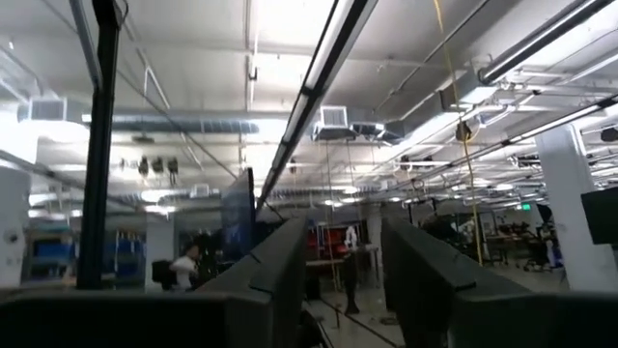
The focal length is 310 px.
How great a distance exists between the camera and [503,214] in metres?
5.334

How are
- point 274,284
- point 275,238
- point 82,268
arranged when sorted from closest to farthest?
point 274,284 < point 275,238 < point 82,268

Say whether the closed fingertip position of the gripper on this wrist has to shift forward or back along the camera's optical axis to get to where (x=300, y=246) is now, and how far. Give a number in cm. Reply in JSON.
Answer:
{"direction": "back", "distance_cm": 2.4}

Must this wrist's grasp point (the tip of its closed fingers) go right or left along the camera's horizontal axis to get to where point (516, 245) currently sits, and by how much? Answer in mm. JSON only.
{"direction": "right", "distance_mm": 3373}

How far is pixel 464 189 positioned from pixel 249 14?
4.703 meters

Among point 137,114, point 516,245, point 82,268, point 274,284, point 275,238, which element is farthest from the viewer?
point 516,245

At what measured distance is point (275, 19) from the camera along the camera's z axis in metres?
2.705

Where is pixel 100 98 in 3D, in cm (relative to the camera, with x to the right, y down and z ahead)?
(-51.6, -18.8, 74.9)

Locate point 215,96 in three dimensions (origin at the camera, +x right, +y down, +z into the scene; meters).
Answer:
(-1.174, -0.957, 3.748)

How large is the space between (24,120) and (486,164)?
21.369 feet

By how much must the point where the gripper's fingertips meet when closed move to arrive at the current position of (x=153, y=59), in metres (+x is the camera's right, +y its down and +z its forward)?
(-1.610, -1.178, 2.976)

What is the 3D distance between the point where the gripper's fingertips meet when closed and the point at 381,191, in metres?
5.743

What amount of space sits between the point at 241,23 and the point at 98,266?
2589mm

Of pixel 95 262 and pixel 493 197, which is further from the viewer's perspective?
pixel 493 197

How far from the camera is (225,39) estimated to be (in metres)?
2.899

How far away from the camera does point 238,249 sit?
1.247 m

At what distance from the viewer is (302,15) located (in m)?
2.685

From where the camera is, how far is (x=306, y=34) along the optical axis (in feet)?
9.486

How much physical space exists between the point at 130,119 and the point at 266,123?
1.579 m

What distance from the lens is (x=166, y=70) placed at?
10.664 ft

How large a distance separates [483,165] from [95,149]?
19.357 feet

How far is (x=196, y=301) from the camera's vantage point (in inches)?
1.37

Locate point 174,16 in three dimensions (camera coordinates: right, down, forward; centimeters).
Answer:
(-118.0, -134.7, 262.2)

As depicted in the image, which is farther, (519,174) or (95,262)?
(519,174)

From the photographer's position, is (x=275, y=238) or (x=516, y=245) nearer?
(x=275, y=238)

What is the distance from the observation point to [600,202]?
263.7 centimetres

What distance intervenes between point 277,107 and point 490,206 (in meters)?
4.079
